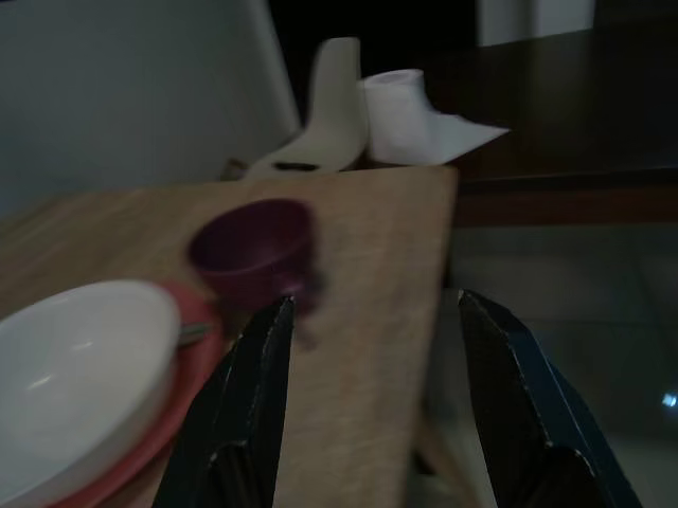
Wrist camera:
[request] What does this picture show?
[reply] A dim view between two dark gripper fingers of a wooden table holding a bowl on a plate and a cup, with a chair and a paper roll in the background.
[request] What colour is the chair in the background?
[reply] White
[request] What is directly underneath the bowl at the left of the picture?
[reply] A red plate
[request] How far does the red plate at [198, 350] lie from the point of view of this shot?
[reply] Approx. 27.9 centimeters.
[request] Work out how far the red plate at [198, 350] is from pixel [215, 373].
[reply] Approx. 21.9 centimeters.
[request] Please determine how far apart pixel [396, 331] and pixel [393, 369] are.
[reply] Approx. 3.0 centimeters.
